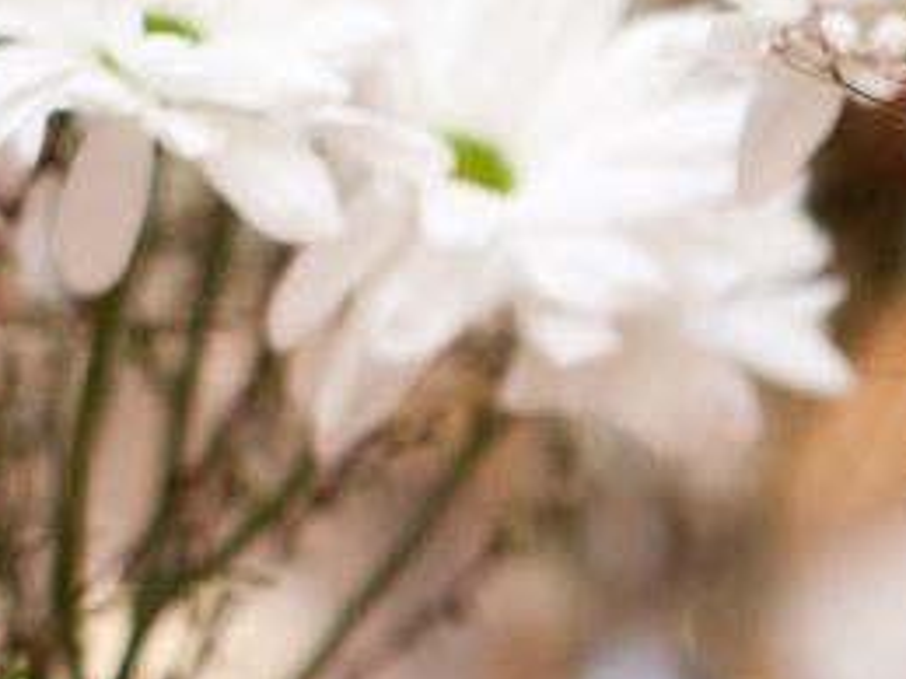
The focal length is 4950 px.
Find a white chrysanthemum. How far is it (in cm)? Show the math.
Position in the image: (550, 201)
Edge pixels: (278, 341), (736, 92)
Size in pixels = sqrt((736 - 278)^2 + (341 - 92)^2) = 521 px
Physical size ≈ 6.1 cm
Depth = focal length * physical size / size in pixels = 4950 * 6.1 / 521 = 58.0 cm
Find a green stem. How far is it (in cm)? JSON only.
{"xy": [330, 638], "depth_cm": 61.9}
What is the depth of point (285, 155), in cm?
55.1
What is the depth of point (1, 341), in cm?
63.3
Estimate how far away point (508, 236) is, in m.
0.570
